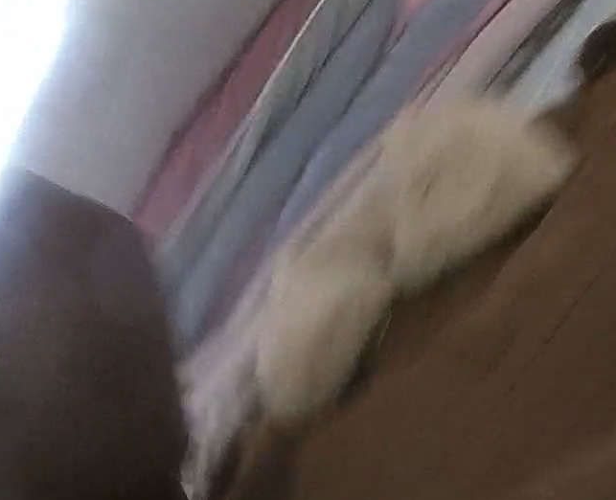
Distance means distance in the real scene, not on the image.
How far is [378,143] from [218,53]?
0.630 feet

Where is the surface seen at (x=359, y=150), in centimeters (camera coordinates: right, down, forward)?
(4.5, -9.2, 53.5)

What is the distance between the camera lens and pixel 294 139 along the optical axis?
1.880ft

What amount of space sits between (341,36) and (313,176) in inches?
5.62

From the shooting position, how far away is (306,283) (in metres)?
0.42

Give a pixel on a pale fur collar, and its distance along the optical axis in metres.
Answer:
(415, 237), 0.371 metres

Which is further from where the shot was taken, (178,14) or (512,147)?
(178,14)

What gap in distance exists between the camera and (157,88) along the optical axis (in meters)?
0.58

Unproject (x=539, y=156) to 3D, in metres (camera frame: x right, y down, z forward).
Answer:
(0.130, -0.059, 0.319)

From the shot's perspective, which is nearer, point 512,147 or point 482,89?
point 512,147

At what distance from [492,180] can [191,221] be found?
0.37 metres

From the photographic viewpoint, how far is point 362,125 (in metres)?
0.53

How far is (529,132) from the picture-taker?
0.34m

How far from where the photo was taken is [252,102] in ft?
1.97

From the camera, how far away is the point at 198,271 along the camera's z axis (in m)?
0.64

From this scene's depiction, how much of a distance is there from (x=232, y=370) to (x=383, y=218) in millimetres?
281

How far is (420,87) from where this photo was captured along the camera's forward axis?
52.2 centimetres

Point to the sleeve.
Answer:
(70, 390)
